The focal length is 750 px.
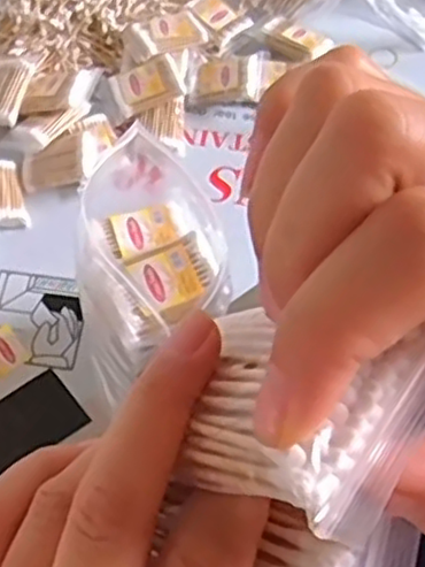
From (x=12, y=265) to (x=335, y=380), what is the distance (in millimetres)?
633

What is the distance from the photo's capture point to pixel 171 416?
6.89 inches

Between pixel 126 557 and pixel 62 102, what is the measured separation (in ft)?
2.180

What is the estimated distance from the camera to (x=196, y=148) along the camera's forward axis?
2.621 feet

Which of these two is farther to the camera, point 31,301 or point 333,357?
point 31,301

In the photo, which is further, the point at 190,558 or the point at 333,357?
the point at 190,558

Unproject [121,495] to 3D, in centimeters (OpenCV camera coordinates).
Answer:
(-2.0, 4.5, 16.3)

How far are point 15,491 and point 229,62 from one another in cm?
71.9

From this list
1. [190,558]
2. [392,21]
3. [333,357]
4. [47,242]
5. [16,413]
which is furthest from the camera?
[392,21]

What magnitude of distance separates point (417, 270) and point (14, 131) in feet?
2.312

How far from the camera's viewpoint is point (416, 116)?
0.449 feet

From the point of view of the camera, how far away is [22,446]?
25.72 inches

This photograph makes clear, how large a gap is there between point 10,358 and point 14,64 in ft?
1.037

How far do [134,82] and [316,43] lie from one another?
0.219 m

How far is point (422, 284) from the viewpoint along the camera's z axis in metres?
0.126

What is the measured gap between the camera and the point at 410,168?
133 mm

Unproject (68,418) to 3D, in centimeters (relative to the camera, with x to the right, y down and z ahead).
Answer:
(-12.7, 11.7, 66.5)

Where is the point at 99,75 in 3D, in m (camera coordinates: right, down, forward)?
(-0.124, -0.229, 0.802)

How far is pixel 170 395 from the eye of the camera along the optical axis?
0.582 feet

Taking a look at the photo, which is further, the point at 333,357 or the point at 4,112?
the point at 4,112

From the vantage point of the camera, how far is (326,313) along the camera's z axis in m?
0.130

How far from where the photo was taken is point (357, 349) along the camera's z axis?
0.129 metres

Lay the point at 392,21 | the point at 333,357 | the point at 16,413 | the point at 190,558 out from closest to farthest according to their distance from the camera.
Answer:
the point at 333,357
the point at 190,558
the point at 16,413
the point at 392,21
